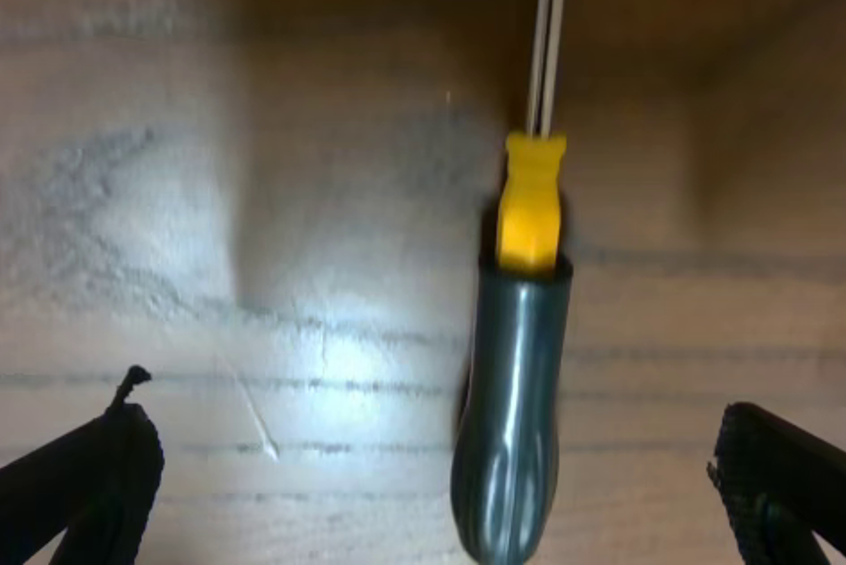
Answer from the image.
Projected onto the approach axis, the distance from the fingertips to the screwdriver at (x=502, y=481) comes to 1.7 centimetres.
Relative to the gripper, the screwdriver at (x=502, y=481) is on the right.
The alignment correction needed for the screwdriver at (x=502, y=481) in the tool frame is 1.5 centimetres right and 2.5 centimetres down.
